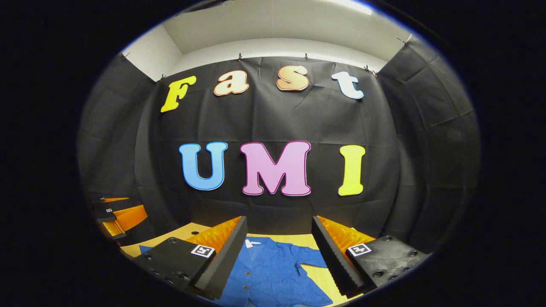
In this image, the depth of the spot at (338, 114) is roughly 67.2 centimetres.
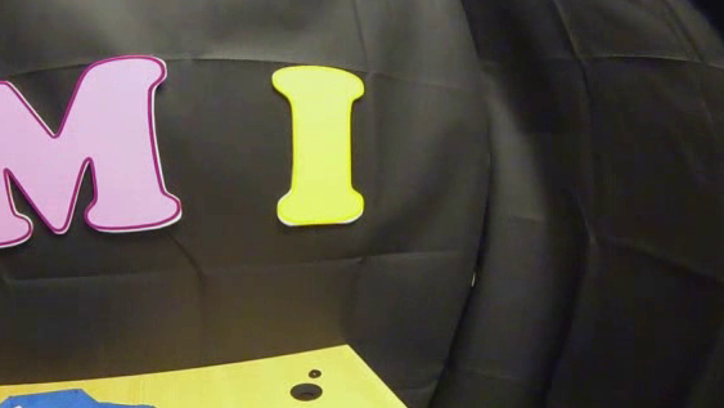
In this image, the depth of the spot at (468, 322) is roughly 88.2 centimetres.
